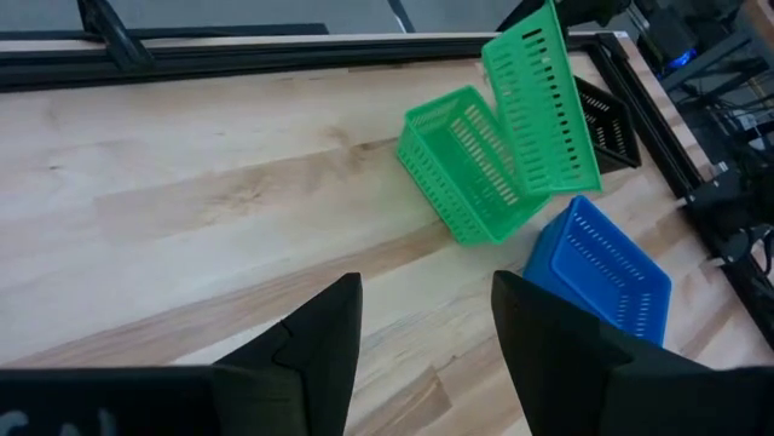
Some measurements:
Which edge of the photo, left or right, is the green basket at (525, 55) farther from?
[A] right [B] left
B
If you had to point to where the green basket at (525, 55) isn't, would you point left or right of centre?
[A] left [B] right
A
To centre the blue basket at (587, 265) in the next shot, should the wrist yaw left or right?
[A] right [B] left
A
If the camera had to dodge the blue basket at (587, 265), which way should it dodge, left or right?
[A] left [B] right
A
